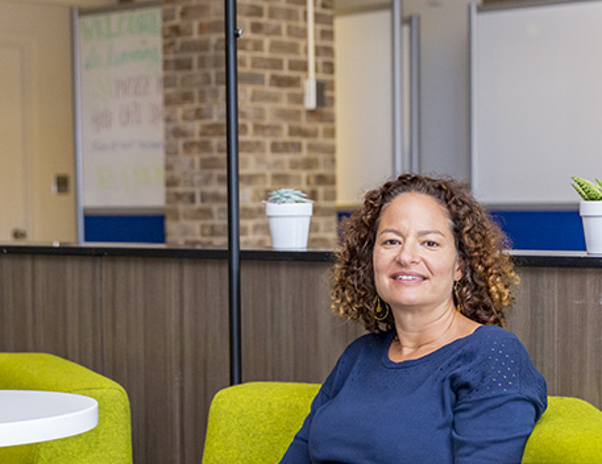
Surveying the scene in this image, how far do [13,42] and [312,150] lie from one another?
149 inches

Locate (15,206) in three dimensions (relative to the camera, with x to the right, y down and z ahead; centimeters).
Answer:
(-190, -17, 868)

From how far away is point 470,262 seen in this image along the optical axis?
7.43 feet

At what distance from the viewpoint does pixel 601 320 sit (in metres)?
2.52

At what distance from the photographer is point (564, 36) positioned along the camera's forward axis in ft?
20.0

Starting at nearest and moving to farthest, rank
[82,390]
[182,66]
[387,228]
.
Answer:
[387,228] → [82,390] → [182,66]

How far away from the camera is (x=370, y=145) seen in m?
6.48

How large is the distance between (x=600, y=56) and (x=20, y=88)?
4.28 metres

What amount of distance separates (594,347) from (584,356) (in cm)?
3

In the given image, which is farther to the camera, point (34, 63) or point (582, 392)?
point (34, 63)

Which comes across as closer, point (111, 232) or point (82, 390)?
point (82, 390)

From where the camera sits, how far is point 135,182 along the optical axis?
6.39 metres

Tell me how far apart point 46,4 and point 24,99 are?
66 cm

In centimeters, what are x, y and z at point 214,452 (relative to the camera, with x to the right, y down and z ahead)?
(-17, 43, 251)

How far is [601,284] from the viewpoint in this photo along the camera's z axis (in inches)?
99.4

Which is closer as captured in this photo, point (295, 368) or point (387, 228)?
point (387, 228)

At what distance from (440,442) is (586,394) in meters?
0.62

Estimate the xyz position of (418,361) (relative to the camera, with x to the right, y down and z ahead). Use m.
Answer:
(0.19, 0.22, 2.15)

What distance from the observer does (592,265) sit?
2.54m

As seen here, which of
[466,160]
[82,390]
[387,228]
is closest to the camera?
[387,228]

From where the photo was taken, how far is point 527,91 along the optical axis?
20.5 feet

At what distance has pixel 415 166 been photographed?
22.7 feet

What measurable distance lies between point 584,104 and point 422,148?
120 cm
